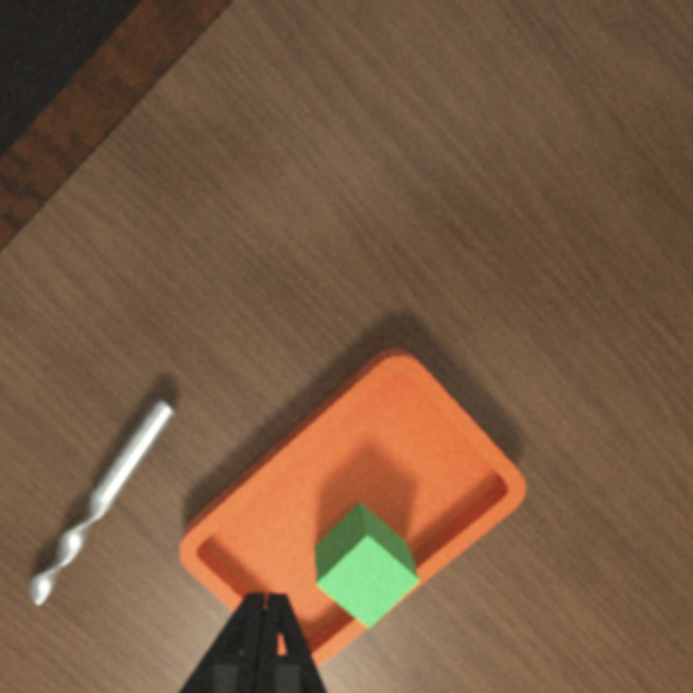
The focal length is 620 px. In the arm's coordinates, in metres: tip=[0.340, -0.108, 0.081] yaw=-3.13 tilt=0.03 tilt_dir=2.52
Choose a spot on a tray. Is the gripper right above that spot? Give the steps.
Tray: pixel (339, 467)
Spot straight below the gripper: (279, 415)
Offset right in the picture ≈ 0.028 m
Offset up in the picture ≈ -0.024 m
Picture right, in the arm's axes = (cos(yaw), sin(yaw)) = (cos(-3.13), sin(-3.13)) = (-1.000, -0.012)
Picture up, in the arm's axes = (-sin(yaw), cos(yaw)) = (0.012, -1.000)
Move = offset right * picture right + offset up * picture up = 0.028 * (-1.000, -0.012) + (-0.024) * (0.012, -1.000) = (-0.028, 0.024) m
Target = tip + move = (0.340, -0.108) + (-0.028, 0.024) = (0.312, -0.084) m
Length of the move = sqrt((-0.028)^2 + 0.024^2) = 0.037 m
Lined up (within 0.02 m)? 0.037 >= 0.02, so no
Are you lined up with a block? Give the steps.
Block: pixel (363, 565)
Spot straight below the gripper: (279, 415)
Offset right in the picture ≈ 0.036 m
Offset up in the picture ≈ -0.056 m
Picture right, in the arm's axes = (cos(yaw), sin(yaw)) = (cos(-3.13), sin(-3.13)) = (-1.000, -0.012)
Picture up, in the arm's axes = (-sin(yaw), cos(yaw)) = (0.012, -1.000)
Move = offset right * picture right + offset up * picture up = 0.036 * (-1.000, -0.012) + (-0.056) * (0.012, -1.000) = (-0.037, 0.056) m
Target = tip + move = (0.340, -0.108) + (-0.037, 0.056) = (0.303, -0.052) m
Length of the move = sqrt((-0.037)^2 + 0.056^2) = 0.067 m
Lined up (within 0.02 m)? 0.067 >= 0.02, so no
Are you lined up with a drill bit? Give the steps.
Drill bit: pixel (107, 491)
Spot straight below the gripper: (279, 415)
Offset right in the picture ≈ -0.078 m
Offset up in the picture ≈ -0.031 m
Picture right, in the arm's axes = (cos(yaw), sin(yaw)) = (cos(-3.13), sin(-3.13)) = (-1.000, -0.012)
Picture up, in the arm's axes = (-sin(yaw), cos(yaw)) = (0.012, -1.000)
Move = offset right * picture right + offset up * picture up = -0.078 * (-1.000, -0.012) + (-0.031) * (0.012, -1.000) = (0.078, 0.032) m
Target = tip + move = (0.340, -0.108) + (0.078, 0.032) = (0.418, -0.076) m
Length of the move = sqrt(0.078^2 + 0.032^2) = 0.084 m
Lined up (within 0.02 m)? 0.084 >= 0.02, so no
